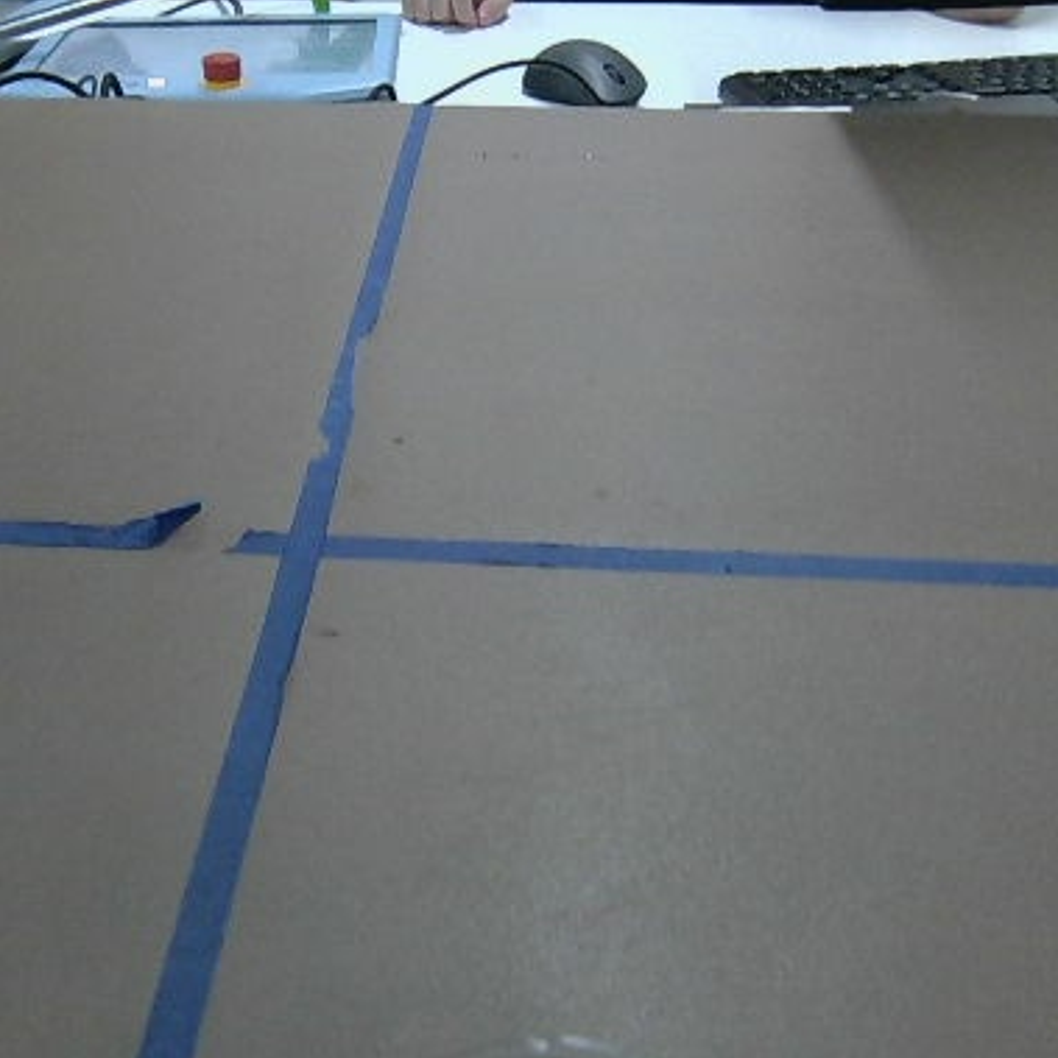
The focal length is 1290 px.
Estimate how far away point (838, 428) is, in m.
0.403
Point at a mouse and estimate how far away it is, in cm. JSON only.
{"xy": [576, 68], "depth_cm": 99.2}
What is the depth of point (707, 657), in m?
0.314
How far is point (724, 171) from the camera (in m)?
0.590
